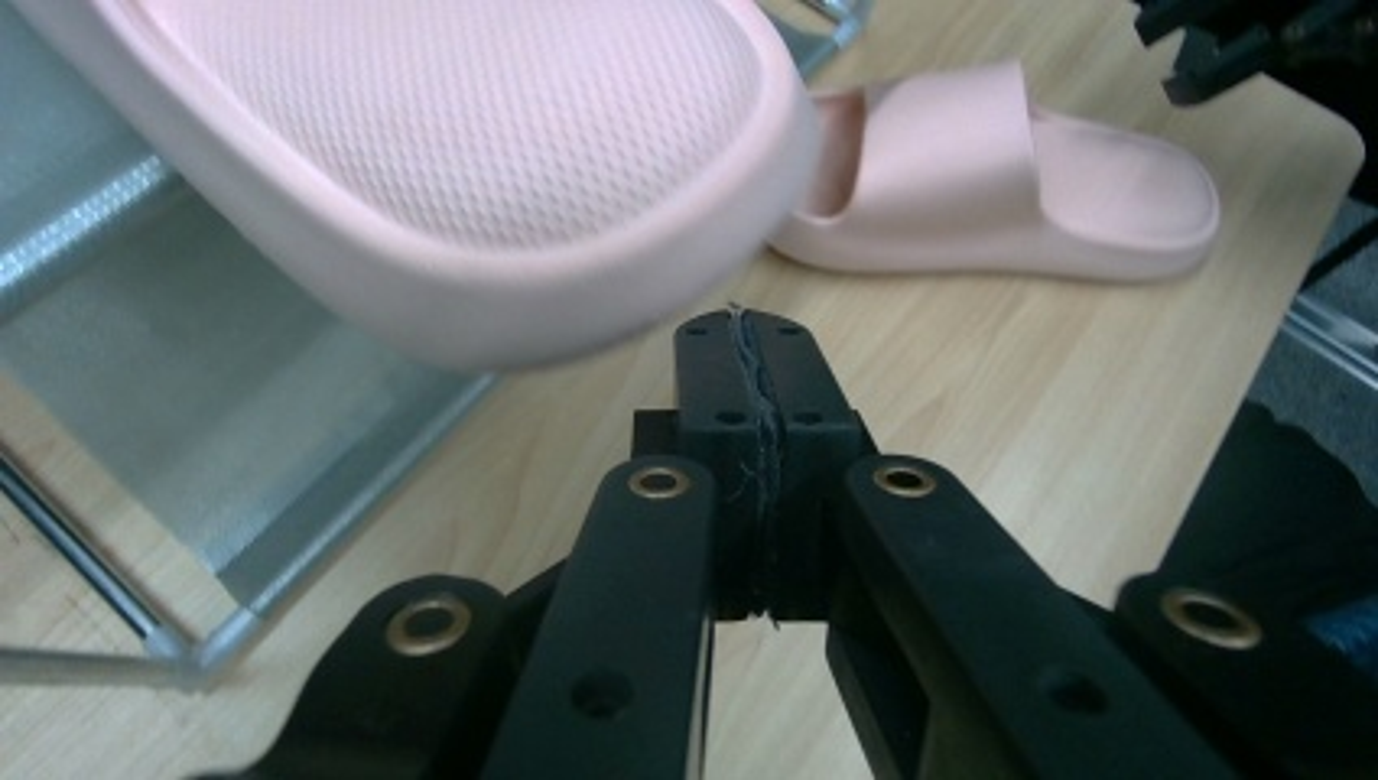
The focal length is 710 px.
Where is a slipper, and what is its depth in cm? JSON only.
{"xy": [970, 183], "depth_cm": 32.1}
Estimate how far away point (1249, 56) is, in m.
0.312
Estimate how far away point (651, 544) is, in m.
0.070
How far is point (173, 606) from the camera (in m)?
0.282
